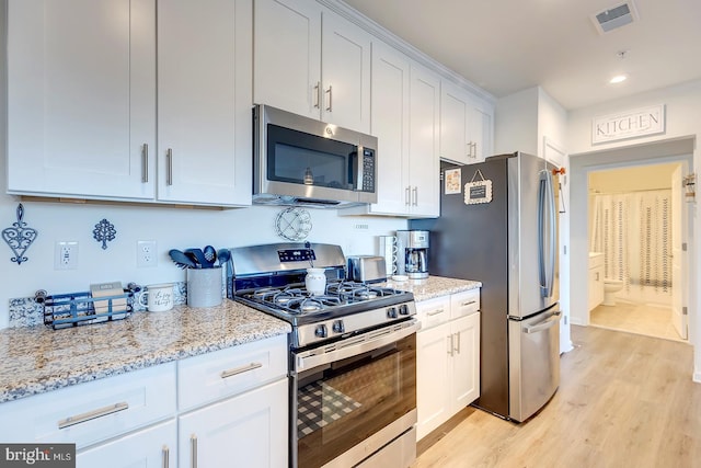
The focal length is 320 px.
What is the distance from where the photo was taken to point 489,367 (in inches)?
90.8

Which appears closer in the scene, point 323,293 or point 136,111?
point 136,111

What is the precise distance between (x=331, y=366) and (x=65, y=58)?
4.84 feet

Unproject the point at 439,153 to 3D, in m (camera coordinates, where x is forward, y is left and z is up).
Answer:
(2.60, -0.72, 0.64)

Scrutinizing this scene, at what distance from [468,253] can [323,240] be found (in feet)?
3.55

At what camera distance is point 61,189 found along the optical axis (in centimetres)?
110

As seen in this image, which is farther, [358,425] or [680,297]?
[680,297]

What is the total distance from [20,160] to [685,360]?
5134 mm

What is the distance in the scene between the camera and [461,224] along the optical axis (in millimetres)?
2453

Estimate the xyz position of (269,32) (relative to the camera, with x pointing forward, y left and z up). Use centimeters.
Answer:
(159, 40, 99)

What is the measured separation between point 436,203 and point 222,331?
190 cm

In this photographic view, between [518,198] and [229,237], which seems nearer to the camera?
[229,237]

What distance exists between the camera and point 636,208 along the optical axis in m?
5.55

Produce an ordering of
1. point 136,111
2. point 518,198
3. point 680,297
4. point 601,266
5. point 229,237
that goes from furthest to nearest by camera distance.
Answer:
point 601,266 → point 680,297 → point 518,198 → point 229,237 → point 136,111

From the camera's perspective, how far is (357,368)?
57.7 inches

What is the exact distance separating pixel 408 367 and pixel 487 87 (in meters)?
2.62

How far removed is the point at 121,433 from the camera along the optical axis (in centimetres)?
92

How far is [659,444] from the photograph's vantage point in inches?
77.7

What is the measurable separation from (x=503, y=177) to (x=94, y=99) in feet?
7.31

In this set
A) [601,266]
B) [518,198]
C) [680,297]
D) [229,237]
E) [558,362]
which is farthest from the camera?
[601,266]

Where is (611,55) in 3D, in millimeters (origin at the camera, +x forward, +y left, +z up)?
(2488, -2009, 1373)

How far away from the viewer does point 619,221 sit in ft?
18.9

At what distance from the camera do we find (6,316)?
120 centimetres
